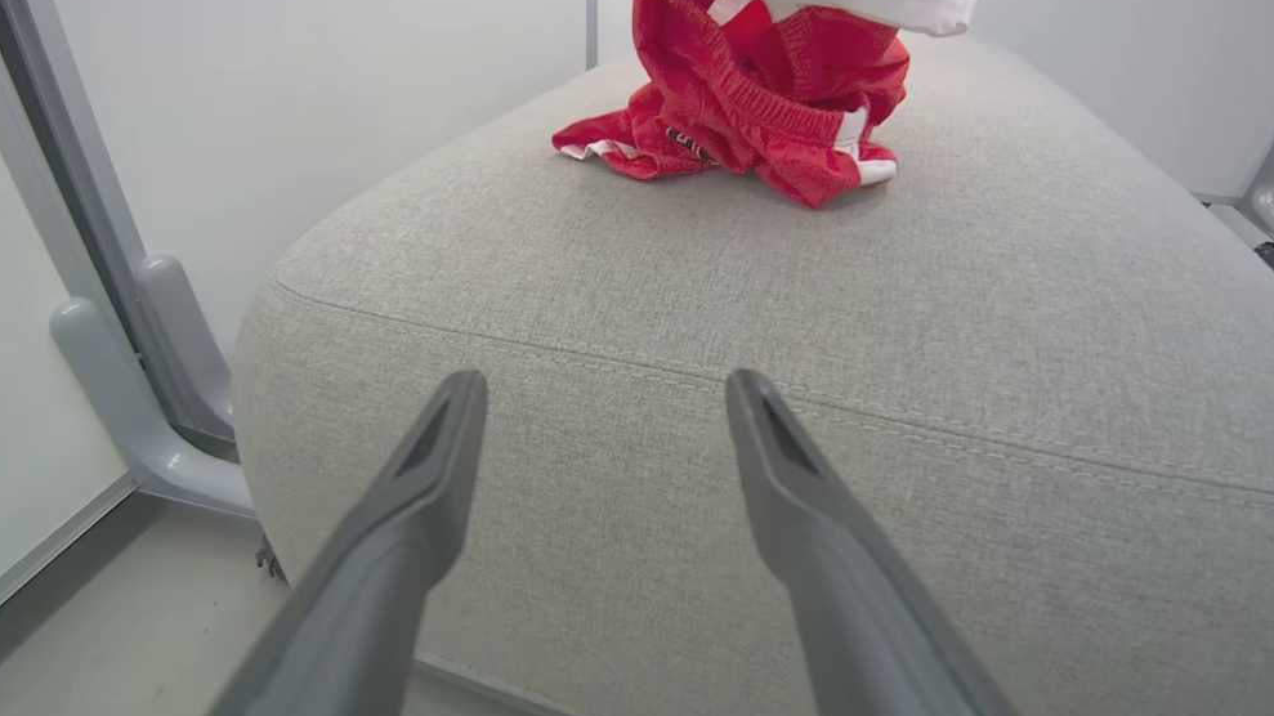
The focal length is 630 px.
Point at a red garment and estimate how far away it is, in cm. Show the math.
Pixel: (777, 75)
Edge pixels: (634, 14), (870, 133)
Size in pixels = √((870 − 634)² + (133 − 14)²) = 264 px
True size ≈ 12.6 cm
Depth = focal length × true size / size in pixels = 630 × 12.6 / 264 = 30.1 cm
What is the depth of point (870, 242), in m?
0.280
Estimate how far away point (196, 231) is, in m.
0.569
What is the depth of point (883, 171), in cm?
30.4
